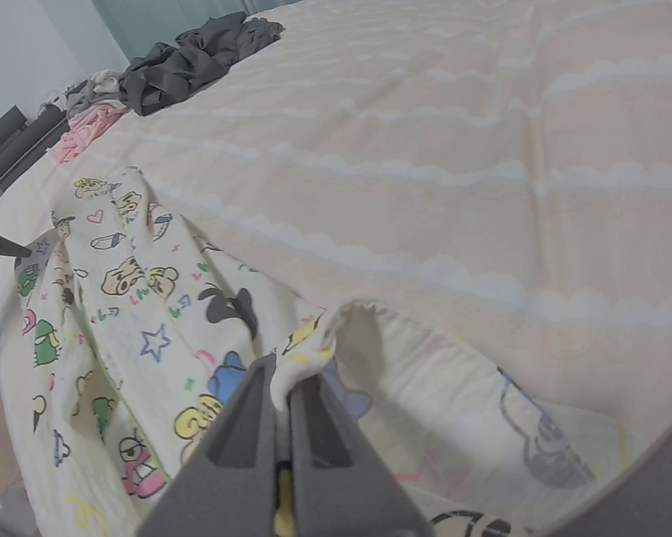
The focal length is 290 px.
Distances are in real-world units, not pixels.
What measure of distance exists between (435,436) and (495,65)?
1.024 ft

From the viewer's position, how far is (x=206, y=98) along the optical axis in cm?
43.3

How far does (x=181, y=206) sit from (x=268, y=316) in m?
0.170

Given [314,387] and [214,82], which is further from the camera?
[214,82]

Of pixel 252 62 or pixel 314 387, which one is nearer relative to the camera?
pixel 314 387

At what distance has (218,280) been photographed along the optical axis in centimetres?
17.9

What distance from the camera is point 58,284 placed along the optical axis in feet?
0.589

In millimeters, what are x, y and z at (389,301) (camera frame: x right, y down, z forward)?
(28, 18, 156)

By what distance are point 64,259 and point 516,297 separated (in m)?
0.366

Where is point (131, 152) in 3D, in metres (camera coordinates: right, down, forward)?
(-0.351, -0.191, 0.384)

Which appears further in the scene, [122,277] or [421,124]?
[421,124]

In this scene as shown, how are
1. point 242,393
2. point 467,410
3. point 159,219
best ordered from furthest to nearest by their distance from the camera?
point 159,219 > point 467,410 > point 242,393

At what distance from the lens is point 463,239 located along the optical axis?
160 millimetres

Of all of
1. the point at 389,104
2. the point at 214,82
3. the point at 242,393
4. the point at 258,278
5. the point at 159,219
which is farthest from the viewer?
the point at 214,82

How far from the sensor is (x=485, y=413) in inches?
4.37

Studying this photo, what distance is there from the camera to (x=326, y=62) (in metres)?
0.372

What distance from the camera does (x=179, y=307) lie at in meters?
0.163

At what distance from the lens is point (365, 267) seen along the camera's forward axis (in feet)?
0.559

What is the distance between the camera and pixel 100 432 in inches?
5.02

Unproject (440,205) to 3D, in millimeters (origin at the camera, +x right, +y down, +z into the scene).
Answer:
(66, -37, 176)

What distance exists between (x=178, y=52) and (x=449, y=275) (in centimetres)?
71.7

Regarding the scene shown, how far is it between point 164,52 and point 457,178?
0.689 m

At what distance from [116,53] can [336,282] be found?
3.038 metres
